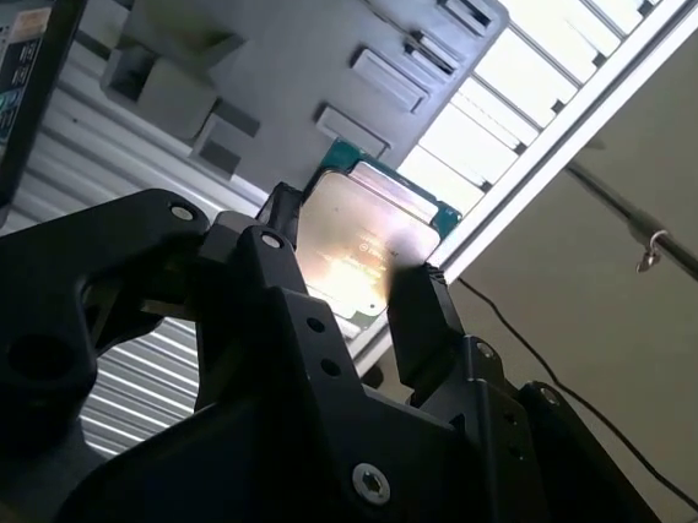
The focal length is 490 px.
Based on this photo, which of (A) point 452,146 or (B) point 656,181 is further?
(B) point 656,181

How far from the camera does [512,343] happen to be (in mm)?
1576

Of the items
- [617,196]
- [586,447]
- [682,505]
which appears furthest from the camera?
[682,505]

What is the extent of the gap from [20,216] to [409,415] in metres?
0.44

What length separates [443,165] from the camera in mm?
394

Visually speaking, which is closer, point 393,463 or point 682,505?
point 393,463

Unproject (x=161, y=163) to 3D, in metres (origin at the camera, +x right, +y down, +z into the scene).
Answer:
(-0.150, -0.079, 0.385)

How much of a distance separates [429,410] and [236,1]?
0.31 meters

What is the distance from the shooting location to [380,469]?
0.213 feet

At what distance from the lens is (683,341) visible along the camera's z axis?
5.227 feet

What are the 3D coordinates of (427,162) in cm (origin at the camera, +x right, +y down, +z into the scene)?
(6.3, -8.0, 39.1)

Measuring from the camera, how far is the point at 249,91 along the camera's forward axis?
352 mm

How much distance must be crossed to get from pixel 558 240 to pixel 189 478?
1.47m

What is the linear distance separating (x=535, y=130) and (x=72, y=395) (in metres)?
0.39

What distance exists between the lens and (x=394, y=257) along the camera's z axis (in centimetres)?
14.7

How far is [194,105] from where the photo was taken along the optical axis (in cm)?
22.3

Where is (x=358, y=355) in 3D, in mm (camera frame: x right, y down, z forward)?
(10, 97, 496)

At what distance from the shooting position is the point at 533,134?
0.38 meters

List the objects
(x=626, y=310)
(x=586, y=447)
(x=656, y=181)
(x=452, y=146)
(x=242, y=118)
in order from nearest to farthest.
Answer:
(x=586, y=447), (x=242, y=118), (x=452, y=146), (x=656, y=181), (x=626, y=310)

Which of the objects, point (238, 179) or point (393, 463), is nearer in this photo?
point (393, 463)

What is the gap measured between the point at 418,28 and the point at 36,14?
244mm

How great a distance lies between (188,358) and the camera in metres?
0.50

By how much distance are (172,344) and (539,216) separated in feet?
3.71
